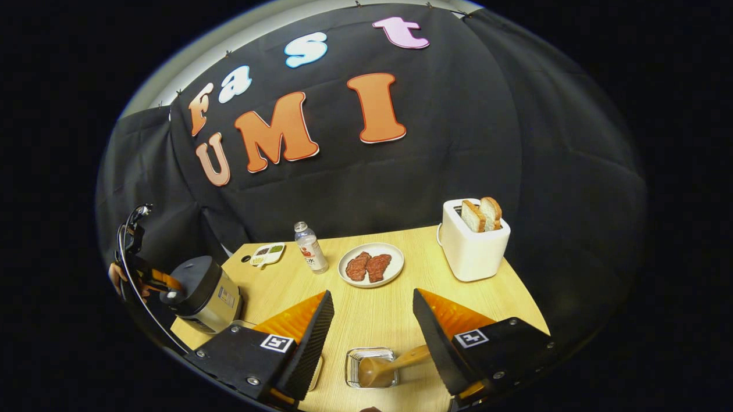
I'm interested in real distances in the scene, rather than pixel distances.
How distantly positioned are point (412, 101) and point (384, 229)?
585mm

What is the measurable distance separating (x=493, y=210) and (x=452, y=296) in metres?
0.246

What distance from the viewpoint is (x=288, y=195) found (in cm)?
75.9

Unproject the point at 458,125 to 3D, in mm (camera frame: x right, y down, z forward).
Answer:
(328, -330, 555)

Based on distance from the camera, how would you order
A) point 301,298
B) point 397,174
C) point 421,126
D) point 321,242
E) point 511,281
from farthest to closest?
point 321,242 → point 397,174 → point 421,126 → point 301,298 → point 511,281

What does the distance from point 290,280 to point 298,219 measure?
0.342 metres

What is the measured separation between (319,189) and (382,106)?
43.5cm

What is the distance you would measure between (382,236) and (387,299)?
336mm

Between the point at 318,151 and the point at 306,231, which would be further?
the point at 318,151

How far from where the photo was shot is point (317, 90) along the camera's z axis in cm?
54.6

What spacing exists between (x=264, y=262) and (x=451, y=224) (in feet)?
2.364

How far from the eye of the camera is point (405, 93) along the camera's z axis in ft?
1.740

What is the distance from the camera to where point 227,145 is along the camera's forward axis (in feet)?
2.159

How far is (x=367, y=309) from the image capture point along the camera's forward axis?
1.266 ft

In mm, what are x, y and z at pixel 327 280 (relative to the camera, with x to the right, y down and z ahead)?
(-122, 262, 524)

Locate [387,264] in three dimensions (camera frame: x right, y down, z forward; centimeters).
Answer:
(6.2, 19.7, 53.1)

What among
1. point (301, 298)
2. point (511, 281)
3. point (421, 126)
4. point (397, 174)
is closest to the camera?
point (511, 281)

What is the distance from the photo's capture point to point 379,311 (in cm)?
37.3

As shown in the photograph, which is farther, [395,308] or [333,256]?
[333,256]

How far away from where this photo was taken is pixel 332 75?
0.515m

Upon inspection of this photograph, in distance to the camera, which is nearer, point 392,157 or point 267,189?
point 392,157

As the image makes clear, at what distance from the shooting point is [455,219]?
41.5cm

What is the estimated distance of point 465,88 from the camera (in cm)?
48.3
